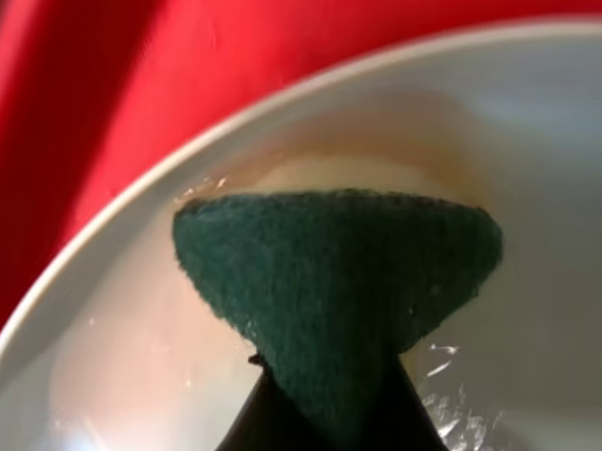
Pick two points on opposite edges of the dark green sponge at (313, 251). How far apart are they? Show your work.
Actual span: about 3.2 cm
Endpoints: (243, 195), (419, 337)
Span in the image = sqrt((419 - 243)^2 + (337 - 195)^2) = 226 px
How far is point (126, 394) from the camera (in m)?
0.093
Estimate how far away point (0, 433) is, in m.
0.094
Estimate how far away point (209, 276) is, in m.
0.072
